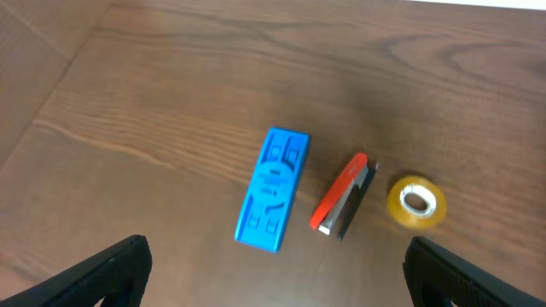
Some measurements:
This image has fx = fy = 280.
Estimate the distance from the camera to the point at (519,41). Round it. Reply in plain English.
From the viewpoint of this photo, the point at (519,41) is 0.37 m away.
how far away is the point at (435,137) from the camera in this shot
Round it. Reply in plain English.
The point at (435,137) has a depth from the camera of 0.34 m.
Please report the distance between the lens and the point at (451,229). Round it. Reply in plain English.
The image puts the point at (451,229) at a depth of 0.30 m.
What's the camera's distance to the point at (257,19)? Round it. Reply in plain English.
From the viewpoint of this photo, the point at (257,19) is 0.46 m away.
Could you check which is nearer to the camera, the point at (333,292) or the point at (229,95)? Reply in plain English.
In the comparison between the point at (333,292) and the point at (229,95), the closer to the camera is the point at (333,292).
the depth at the point at (470,181)? Round it. Reply in plain English.
The distance between the camera and the point at (470,181) comes out to 0.31 m.
